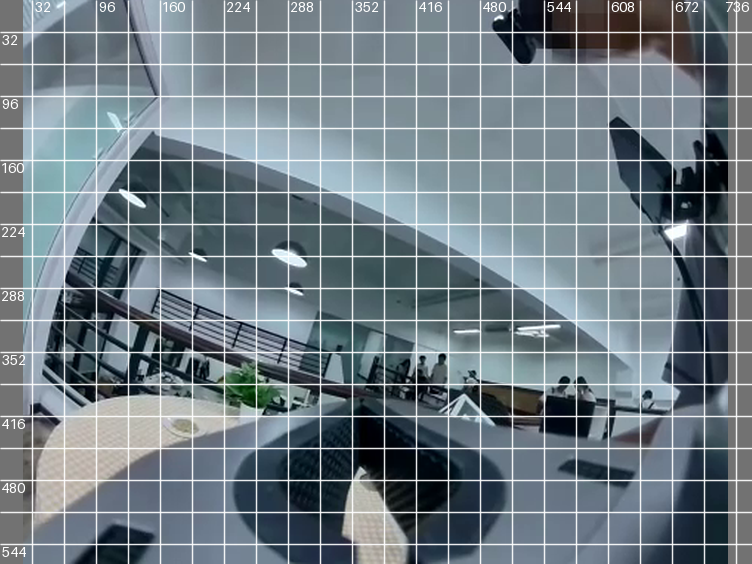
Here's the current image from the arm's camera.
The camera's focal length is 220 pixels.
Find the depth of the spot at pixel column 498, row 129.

Roughly 2.03 metres

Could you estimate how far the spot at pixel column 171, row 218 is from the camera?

Roughly 3.32 metres

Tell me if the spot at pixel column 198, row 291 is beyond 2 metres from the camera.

Yes

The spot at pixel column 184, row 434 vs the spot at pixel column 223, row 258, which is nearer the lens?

The spot at pixel column 184, row 434

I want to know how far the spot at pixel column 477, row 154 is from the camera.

Roughly 2.26 metres

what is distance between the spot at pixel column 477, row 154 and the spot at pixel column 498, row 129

Roughly 0.37 metres

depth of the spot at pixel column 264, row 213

Roughly 4.46 metres

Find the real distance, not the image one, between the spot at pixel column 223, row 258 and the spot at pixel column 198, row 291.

Roughly 1.32 metres

